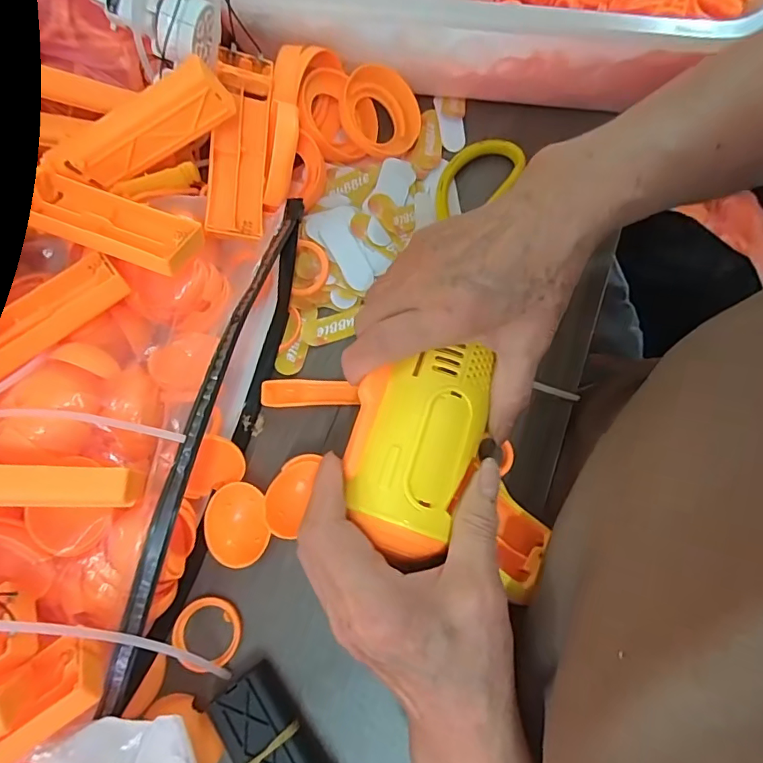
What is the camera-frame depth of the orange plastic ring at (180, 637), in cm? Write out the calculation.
Opposite edges: (201, 596), (201, 672)
True size parallel to the image plane ≈ 4.0 cm
Size in pixels = 672 - 596 = 76 px
Focal length ≈ 490 px
Depth = focal length × true size / size in pixels = 490 × 4.0 / 76 = 25.8 cm
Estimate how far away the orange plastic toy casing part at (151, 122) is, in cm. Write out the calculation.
Opposite edges: (58, 173), (212, 72)
True size parallel to the image plane ≈ 10.4 cm
Size in pixels = √((212 - 58)² + (173 - 72)²) = 184 px
Depth = focal length × true size / size in pixels = 490 × 10.4 / 184 = 27.7 cm
